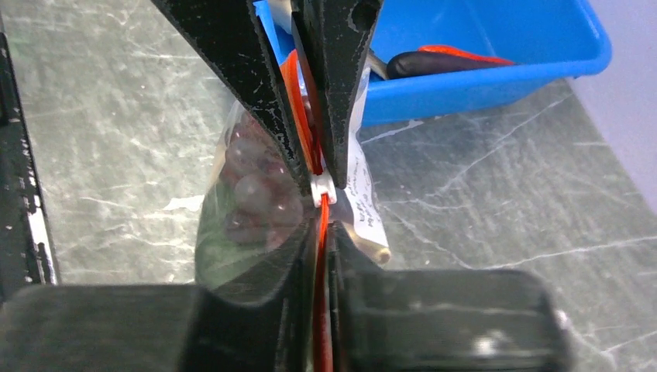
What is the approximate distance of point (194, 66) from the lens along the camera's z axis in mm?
407

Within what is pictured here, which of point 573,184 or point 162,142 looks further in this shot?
point 573,184

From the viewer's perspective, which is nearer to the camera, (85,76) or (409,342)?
(409,342)

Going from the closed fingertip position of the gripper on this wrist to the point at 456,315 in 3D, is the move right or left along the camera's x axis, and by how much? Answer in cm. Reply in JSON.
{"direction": "right", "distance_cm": 1.8}

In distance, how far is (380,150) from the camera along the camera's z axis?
0.420 metres

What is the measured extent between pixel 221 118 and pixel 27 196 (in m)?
0.202

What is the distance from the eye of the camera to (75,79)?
0.373 meters

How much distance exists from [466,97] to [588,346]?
0.326 m

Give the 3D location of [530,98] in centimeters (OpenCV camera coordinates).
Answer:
(29.3, -12.8, 49.9)

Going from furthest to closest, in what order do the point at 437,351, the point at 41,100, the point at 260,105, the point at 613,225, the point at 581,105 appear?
1. the point at 581,105
2. the point at 613,225
3. the point at 41,100
4. the point at 260,105
5. the point at 437,351

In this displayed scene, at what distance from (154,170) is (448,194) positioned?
1.120 ft

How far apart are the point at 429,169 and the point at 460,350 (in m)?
0.412

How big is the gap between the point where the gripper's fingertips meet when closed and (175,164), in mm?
276

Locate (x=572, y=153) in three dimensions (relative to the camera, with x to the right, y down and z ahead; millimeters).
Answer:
(346, -46, 482)

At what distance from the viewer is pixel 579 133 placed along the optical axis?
0.497 metres

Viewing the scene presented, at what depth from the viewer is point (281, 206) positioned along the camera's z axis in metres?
0.170

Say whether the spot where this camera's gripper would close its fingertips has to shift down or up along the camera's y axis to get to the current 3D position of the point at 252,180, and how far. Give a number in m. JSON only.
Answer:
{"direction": "up", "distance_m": 0.021}

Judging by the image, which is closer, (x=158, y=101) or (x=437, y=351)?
(x=437, y=351)

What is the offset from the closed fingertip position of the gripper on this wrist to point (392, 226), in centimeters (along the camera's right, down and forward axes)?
(7.3, 3.0, 24.2)

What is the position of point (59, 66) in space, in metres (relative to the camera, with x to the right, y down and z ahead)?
(-0.310, -0.133, 0.374)

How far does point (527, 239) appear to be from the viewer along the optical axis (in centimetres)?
42.1

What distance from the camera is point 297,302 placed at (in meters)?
0.095

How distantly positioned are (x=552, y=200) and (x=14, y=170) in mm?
624

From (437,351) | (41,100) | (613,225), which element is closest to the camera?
(437,351)

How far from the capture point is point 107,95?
1.228 ft

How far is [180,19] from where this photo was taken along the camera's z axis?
7.1 cm

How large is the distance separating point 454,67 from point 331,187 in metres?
0.351
